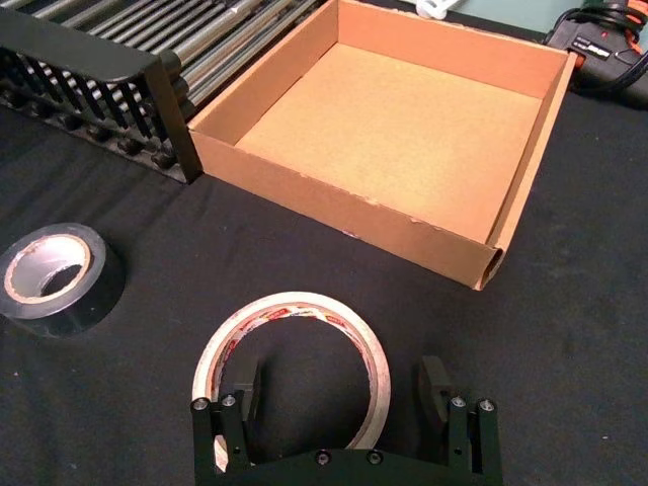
<question>How much extra distance from the camera does the spot at column 151, row 139 have compared with the spot at column 614, row 415? A rough figure will do. Tell me briefly.</question>
<answer>Approximately 9 centimetres.</answer>
<question>How much extra distance from the camera does the spot at column 616, row 132 have compared with the spot at column 66, row 317? A rough figure will do. Tell me briefly.</question>
<answer>Approximately 9 centimetres.</answer>
<question>How much extra distance from the camera does the spot at column 277, row 261 have compared with the spot at column 462, row 451? A rough figure will do. Tell me briefly.</question>
<answer>Approximately 10 centimetres.</answer>
